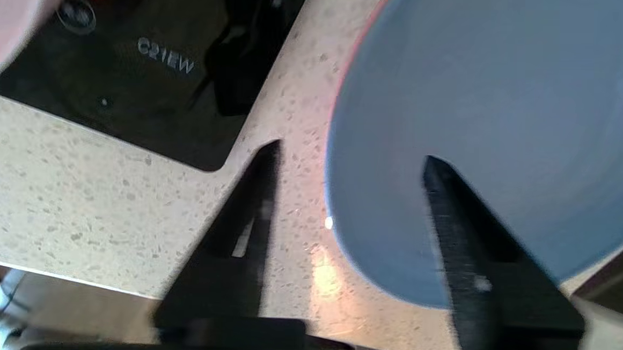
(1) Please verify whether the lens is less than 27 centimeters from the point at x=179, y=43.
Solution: yes
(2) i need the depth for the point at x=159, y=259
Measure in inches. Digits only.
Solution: 7.8
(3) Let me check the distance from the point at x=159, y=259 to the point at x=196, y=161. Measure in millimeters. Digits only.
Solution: 71
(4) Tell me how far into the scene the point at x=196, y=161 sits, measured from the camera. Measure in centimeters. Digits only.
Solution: 16.5
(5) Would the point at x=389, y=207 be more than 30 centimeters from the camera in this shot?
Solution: no
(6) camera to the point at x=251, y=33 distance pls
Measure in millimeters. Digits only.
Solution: 139
